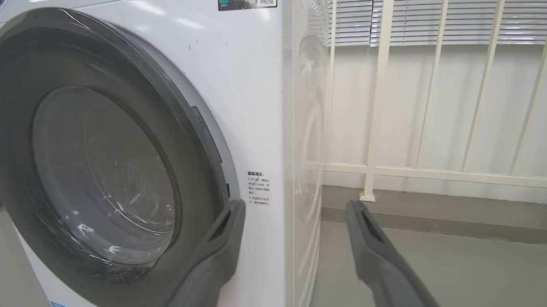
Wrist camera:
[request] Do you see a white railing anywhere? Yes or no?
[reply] Yes.
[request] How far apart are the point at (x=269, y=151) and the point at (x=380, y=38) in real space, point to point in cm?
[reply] Looks like 81.3 centimetres.
